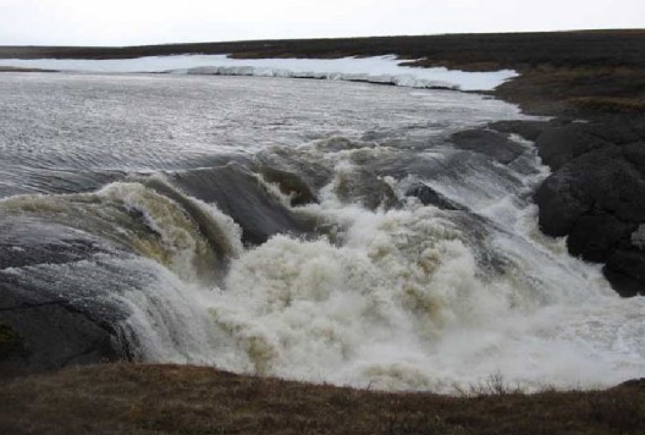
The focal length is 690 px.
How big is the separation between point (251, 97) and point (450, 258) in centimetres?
3613

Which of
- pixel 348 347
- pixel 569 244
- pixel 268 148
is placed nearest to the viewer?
pixel 348 347

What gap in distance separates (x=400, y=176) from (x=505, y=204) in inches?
164

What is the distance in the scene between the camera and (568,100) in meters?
46.6

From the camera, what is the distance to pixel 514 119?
40.4 meters

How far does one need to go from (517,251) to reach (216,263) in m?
9.66

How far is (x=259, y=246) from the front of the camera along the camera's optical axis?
19453 millimetres

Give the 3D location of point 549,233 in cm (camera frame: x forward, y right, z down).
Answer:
(2468, 813, 59)

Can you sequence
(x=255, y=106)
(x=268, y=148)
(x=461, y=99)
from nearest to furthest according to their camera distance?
1. (x=268, y=148)
2. (x=255, y=106)
3. (x=461, y=99)

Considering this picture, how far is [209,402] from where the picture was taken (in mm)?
9669

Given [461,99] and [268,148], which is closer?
[268,148]

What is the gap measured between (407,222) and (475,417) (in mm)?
11961

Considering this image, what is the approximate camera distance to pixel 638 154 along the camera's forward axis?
27968mm

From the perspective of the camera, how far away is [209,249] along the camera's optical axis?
60.3 ft

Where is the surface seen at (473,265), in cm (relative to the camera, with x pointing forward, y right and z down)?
(1955, 428, 137)

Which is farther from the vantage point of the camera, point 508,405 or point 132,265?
point 132,265

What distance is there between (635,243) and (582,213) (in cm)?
227

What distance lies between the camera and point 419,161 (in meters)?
28.0

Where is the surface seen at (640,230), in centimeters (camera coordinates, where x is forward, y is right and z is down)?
(2260, 1048, 42)

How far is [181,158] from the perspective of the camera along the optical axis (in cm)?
2562

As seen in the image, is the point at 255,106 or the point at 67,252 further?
the point at 255,106

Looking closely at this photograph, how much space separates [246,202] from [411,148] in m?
12.0

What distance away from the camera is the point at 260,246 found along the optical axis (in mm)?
19312
